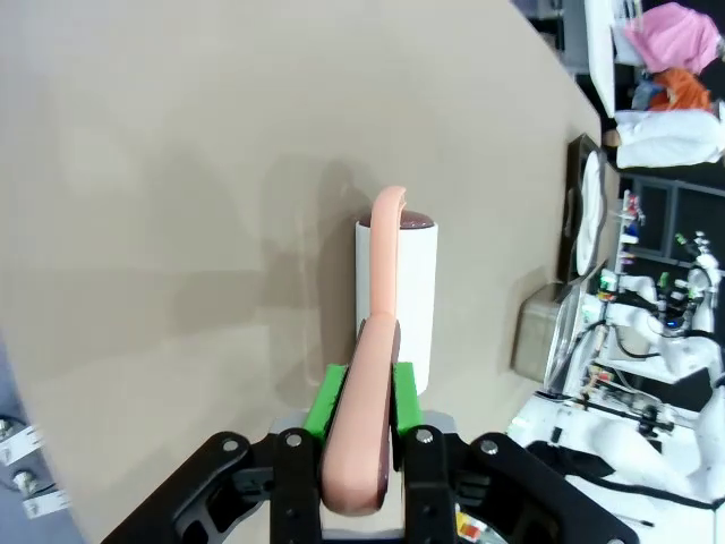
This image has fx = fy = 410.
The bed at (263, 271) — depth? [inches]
I'd need a view that shows the bed, and this one doesn't.
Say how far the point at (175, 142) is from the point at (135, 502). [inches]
6.3 in
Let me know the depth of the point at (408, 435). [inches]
4.2 in
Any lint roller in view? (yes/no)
yes
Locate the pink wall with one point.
I don't see the pink wall anywhere in the frame.
